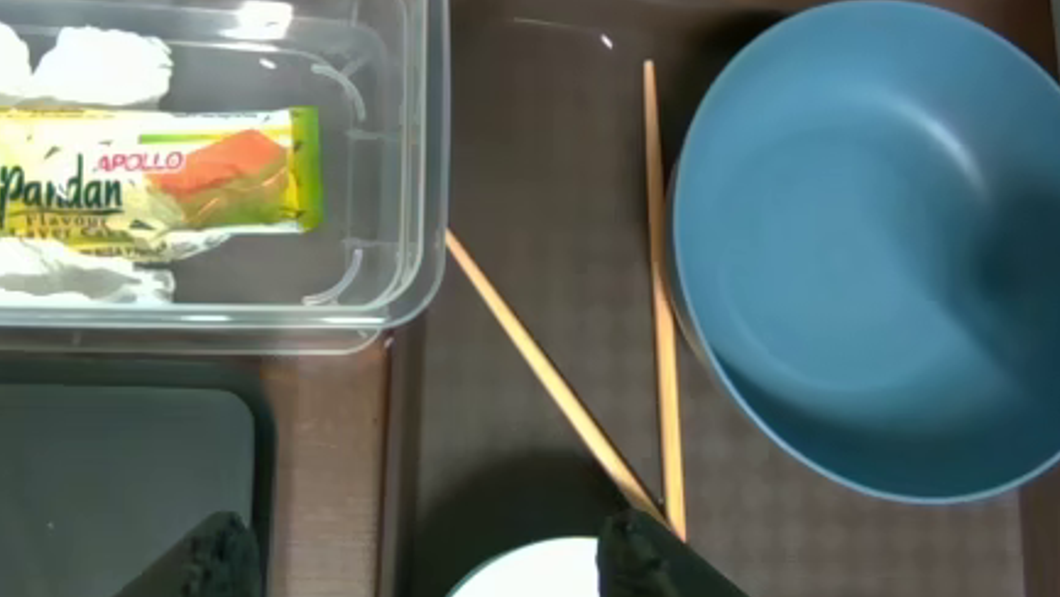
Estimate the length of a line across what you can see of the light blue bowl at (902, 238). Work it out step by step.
Real size: about 19.3 cm
Edges: (776, 439), (1029, 61)
Size in the image = sqrt((1029 - 776)^2 + (439 - 61)^2) = 455 px
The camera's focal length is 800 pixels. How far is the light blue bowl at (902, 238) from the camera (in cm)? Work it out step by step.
Distance from the camera = focal length * real size / size in the image = 800 * 19.3 / 455 = 33.9 cm
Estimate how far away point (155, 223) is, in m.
0.289
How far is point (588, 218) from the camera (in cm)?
34.4
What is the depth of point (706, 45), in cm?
36.6
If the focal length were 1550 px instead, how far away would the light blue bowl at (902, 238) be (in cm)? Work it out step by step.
Distance from the camera = focal length * real size / size in the image = 1550 * 19.3 / 455 = 65.7 cm
